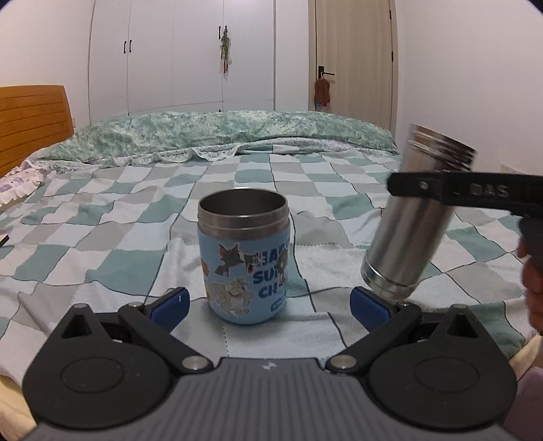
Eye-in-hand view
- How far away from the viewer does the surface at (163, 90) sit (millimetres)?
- 1810 mm
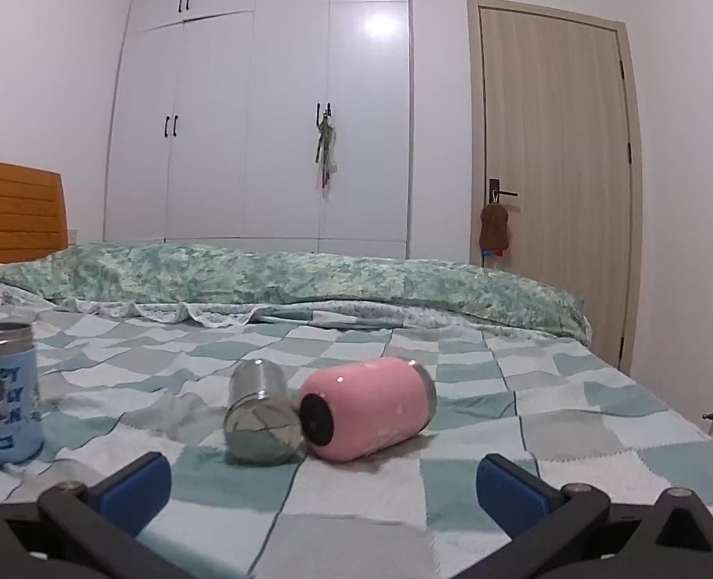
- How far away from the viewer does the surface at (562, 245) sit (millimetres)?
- 2195 mm
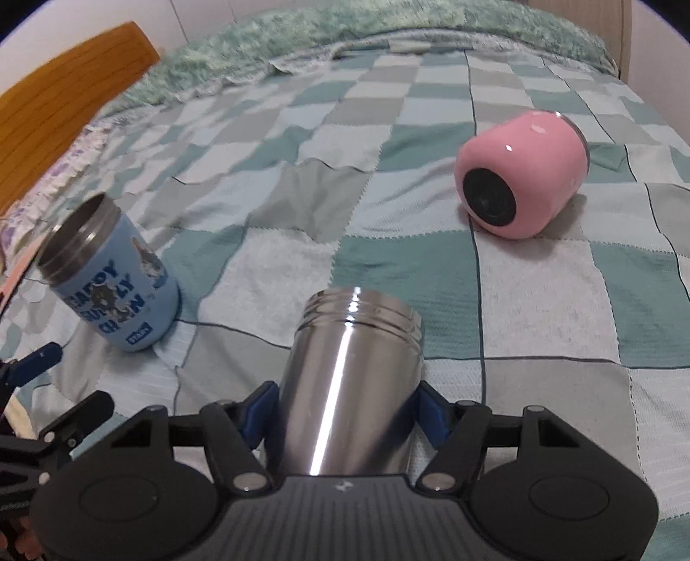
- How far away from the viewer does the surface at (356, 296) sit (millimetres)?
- 128 mm
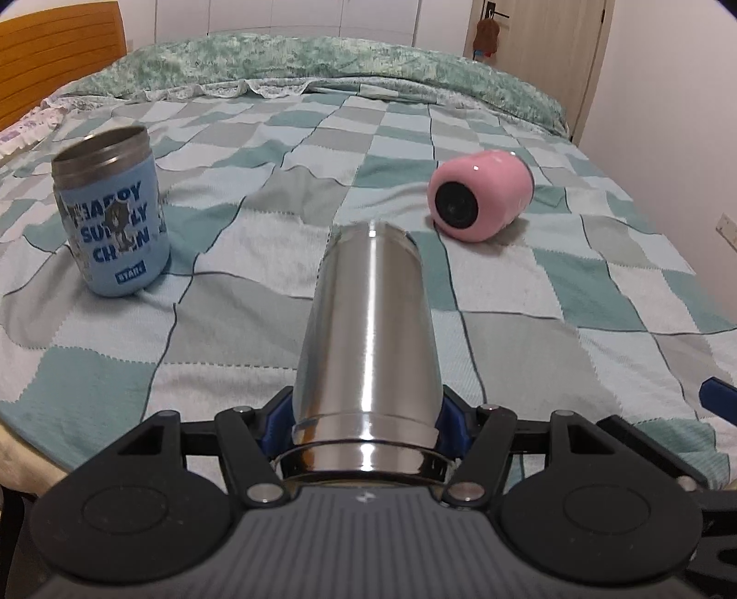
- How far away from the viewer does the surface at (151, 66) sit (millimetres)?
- 776 mm
